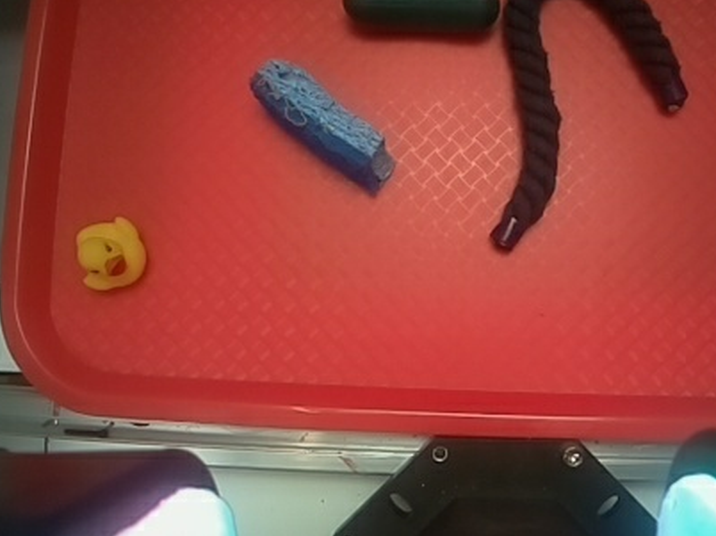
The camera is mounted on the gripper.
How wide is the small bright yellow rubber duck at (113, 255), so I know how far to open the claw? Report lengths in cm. 2.9cm
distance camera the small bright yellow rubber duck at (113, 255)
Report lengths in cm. 26.3cm
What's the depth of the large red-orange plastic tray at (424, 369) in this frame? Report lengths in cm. 27.8cm
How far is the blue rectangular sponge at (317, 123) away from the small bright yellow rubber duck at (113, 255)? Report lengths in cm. 11.1cm
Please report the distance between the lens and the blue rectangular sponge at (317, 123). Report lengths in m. 0.261m
